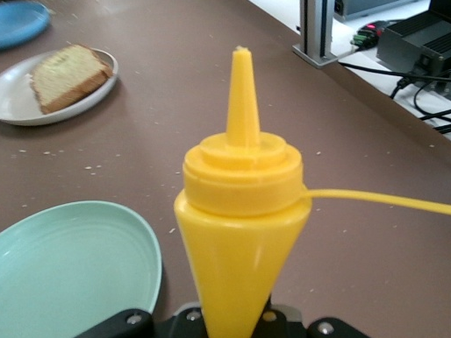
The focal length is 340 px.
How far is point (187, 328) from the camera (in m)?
0.11
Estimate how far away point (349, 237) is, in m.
0.34
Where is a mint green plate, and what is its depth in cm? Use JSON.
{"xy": [80, 263], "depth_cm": 33.0}
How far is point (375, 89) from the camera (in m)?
0.50
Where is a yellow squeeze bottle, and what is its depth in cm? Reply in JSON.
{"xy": [241, 207], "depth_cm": 9.6}
